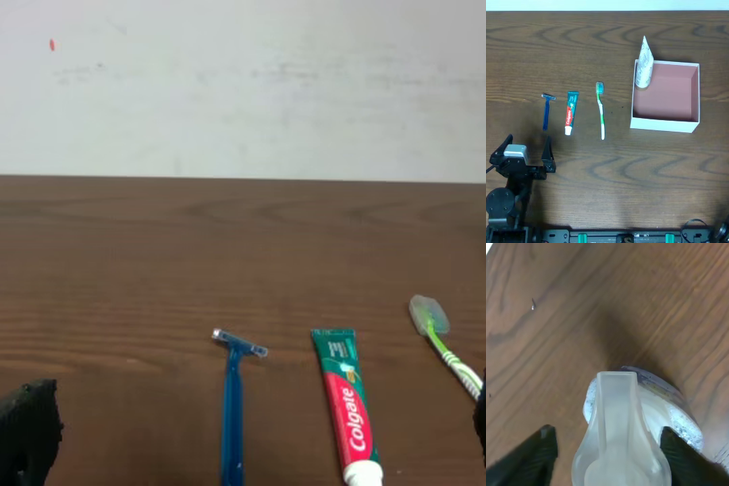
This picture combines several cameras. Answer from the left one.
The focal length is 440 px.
Is the toothpaste tube at (348, 413) still farther away than 12 inches along the line the tool tip is pointing?
No.
Up or down, going by the wrist camera, to point the end effector at the toothpaste tube at (348, 413)?
Down.
Relative to where the hand is now, is the green toothbrush at (428, 316) left or right?
Right.
Tell me the gap between the fingertips and the blue razor at (234, 404).
8.4 inches.
Tool tip moves 15 inches along its heading. Still short of the green toothbrush at (428, 316) afterwards?
No.
